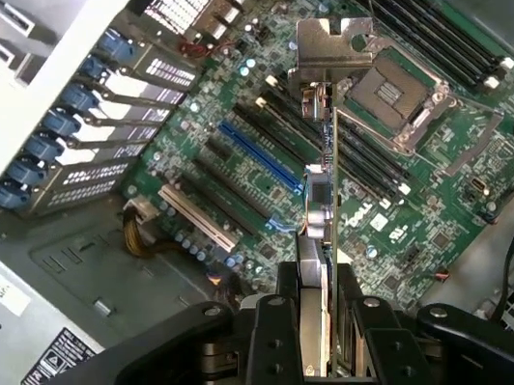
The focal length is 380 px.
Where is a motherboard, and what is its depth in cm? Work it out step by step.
Position in the image: (230, 157)
Endpoints: (215, 49), (467, 246)
Apparent span = √((467 − 215)² + (246 − 49)²) = 320 px
Physical span ≈ 28.8 cm
Distance from the camera = focal length × physical span ÷ apparent span = 380 × 28.8 ÷ 320 = 34.2 cm
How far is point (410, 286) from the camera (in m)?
0.345
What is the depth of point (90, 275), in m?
0.260
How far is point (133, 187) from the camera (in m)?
0.362
